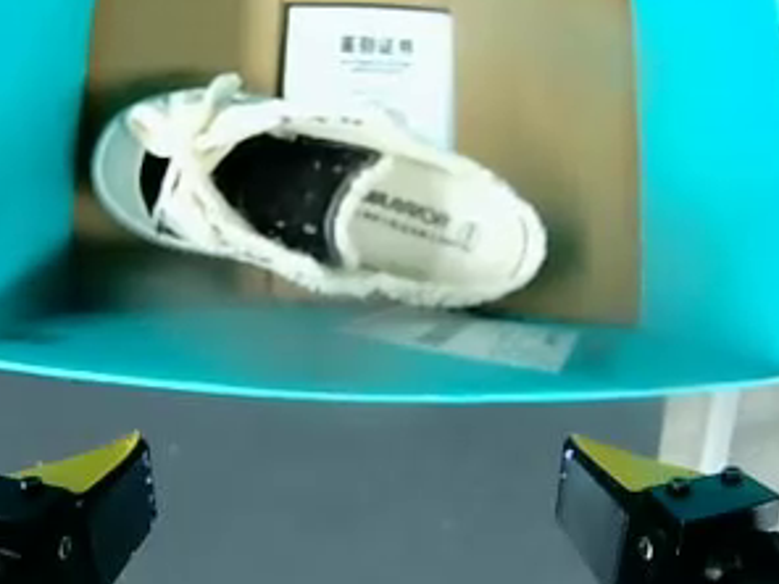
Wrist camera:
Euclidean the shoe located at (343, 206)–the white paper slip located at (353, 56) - 5.4 in
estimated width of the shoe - 3.2 in
